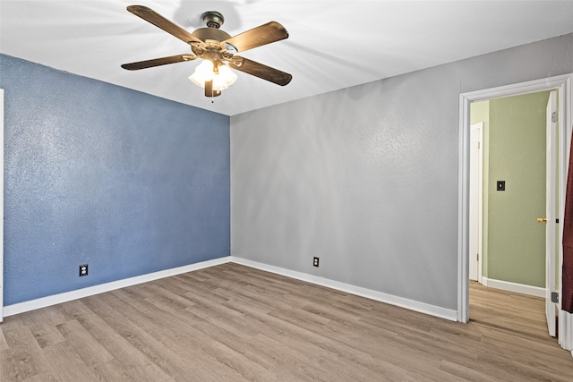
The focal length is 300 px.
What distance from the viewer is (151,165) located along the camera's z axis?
3.77m

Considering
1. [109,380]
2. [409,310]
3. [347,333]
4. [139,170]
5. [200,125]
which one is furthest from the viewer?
[200,125]

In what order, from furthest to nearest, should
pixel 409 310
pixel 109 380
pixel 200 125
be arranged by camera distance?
pixel 200 125 > pixel 409 310 > pixel 109 380

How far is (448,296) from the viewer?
8.91 ft

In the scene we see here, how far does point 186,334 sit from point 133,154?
2.25 metres

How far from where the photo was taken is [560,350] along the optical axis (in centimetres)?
218

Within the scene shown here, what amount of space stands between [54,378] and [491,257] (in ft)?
14.2

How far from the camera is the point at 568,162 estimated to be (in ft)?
7.10

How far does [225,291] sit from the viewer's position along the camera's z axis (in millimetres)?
3383

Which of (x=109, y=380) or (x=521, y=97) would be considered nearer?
(x=109, y=380)

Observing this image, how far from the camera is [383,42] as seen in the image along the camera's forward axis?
7.81ft

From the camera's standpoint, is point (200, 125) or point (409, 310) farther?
point (200, 125)

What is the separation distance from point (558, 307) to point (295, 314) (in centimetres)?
213

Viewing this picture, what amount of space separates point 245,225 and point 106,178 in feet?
6.45

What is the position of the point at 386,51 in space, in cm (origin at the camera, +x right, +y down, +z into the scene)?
(85, -119, 253)

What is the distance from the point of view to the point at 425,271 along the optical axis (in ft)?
9.37

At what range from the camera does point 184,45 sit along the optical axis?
2443 millimetres

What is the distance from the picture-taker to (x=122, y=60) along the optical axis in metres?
2.75

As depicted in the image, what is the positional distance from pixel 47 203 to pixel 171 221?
4.46 feet

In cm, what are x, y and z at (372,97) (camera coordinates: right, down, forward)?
(93, -101, 320)

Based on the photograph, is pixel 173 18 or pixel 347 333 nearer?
pixel 173 18

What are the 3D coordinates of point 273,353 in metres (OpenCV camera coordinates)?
(-0.09, 1.17, 2.14)

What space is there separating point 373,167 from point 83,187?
312 centimetres
